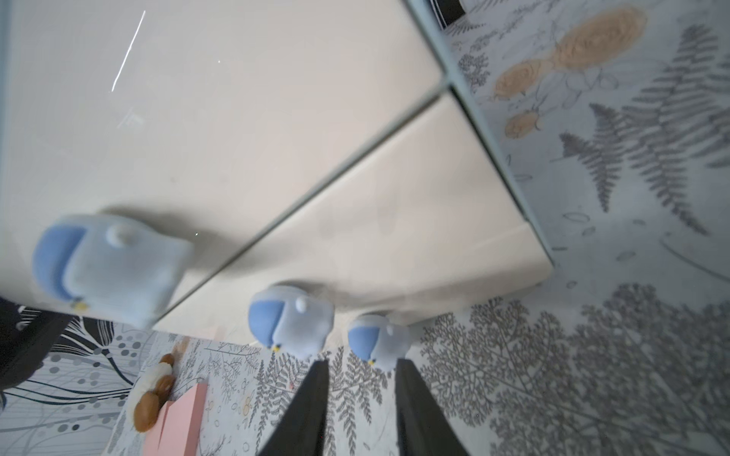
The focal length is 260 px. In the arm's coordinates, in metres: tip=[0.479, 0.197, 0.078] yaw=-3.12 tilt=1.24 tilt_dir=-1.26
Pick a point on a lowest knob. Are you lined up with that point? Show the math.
Lowest knob: pixel (376, 342)
Going straight down, the gripper lands at: (438, 393)
Error right in the image: about -0.010 m
Error up in the image: about 0.017 m
Image right, in the arm's axes = (cos(yaw), sin(yaw)) = (cos(-3.12), sin(-3.12)) = (-1.000, -0.022)
Image up, in the arm's axes = (-sin(yaw), cos(yaw)) = (0.022, -1.000)
Move = error right * image right + error up * image up = -0.010 * (-1.000, -0.022) + 0.017 * (0.022, -1.000) = (0.010, -0.017) m
Target = tip + move = (0.479, 0.197) + (0.010, -0.017) = (0.489, 0.180) m
Distance to move = sqrt(0.010^2 + (-0.017)^2) = 0.01972 m
Lined up (within 0.02 m)? 0.01972 < 0.02, so yes
